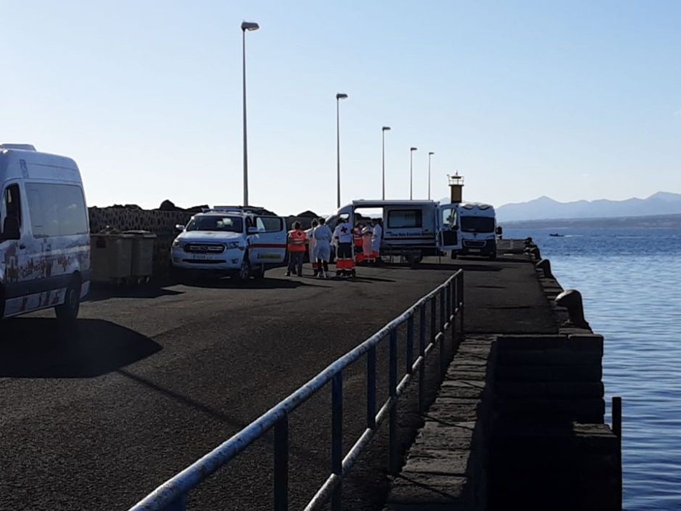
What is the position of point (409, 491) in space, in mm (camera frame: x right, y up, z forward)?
(375, -1292, 6878)

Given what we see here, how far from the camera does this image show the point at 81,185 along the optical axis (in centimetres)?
1814

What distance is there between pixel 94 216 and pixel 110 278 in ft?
25.1

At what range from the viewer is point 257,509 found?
245 inches

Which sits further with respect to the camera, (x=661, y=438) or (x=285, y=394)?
(x=661, y=438)

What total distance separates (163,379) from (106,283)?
52.8ft

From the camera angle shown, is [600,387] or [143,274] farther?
[143,274]

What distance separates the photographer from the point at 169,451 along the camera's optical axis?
317 inches

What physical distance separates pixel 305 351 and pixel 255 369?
6.08ft

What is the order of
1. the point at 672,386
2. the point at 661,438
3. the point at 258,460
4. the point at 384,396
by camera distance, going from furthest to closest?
the point at 672,386
the point at 661,438
the point at 384,396
the point at 258,460

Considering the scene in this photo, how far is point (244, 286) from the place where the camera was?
28.5m

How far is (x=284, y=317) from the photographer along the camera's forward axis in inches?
745

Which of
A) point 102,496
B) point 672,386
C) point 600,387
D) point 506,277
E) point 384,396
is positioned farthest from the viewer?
point 506,277

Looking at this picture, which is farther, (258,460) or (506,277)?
(506,277)

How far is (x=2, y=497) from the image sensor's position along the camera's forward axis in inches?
264

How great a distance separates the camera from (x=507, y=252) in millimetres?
62156

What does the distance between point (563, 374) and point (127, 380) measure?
672cm

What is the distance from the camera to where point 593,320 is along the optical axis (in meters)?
38.3

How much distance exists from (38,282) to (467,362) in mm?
5995

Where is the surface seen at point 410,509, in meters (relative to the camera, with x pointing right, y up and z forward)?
(0.37, -1.35, 6.65)

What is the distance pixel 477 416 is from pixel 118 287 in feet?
59.0

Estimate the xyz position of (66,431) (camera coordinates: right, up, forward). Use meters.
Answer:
(-1.92, -1.24, 8.75)

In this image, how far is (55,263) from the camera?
659 inches
